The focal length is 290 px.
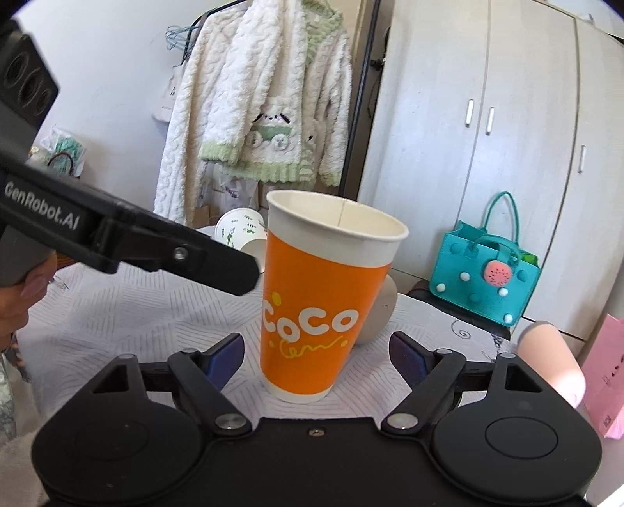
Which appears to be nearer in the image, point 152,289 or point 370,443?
point 370,443

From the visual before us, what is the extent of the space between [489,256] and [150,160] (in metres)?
1.49

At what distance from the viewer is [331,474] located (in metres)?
0.04

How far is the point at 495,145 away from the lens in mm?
731

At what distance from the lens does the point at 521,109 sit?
25.42 inches

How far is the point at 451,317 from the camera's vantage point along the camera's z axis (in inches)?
14.19

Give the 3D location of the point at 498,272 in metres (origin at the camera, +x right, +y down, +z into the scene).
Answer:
(0.480, 0.003, 0.647)

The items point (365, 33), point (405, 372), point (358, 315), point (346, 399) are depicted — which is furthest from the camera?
point (365, 33)

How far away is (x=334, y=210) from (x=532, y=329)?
10.72 inches

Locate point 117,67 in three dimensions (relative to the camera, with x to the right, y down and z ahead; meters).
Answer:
(-0.870, -0.904, 0.814)

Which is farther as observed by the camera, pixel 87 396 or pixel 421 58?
pixel 421 58

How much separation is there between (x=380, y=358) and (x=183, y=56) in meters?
1.54

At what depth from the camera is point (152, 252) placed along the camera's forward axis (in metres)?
0.08

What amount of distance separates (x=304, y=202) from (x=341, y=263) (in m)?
0.07

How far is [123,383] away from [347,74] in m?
1.03

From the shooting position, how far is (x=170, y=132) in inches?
30.70

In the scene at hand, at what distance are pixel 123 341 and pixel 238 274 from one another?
0.17 metres

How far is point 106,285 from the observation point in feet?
0.88

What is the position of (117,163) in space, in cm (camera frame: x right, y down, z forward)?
(-92.8, -51.1, 107.0)

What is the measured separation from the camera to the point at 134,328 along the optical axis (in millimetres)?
223

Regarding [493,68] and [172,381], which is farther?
[493,68]

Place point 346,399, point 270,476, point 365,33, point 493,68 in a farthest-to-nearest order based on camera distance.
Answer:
1. point 365,33
2. point 493,68
3. point 346,399
4. point 270,476

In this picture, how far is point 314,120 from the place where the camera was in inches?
32.04
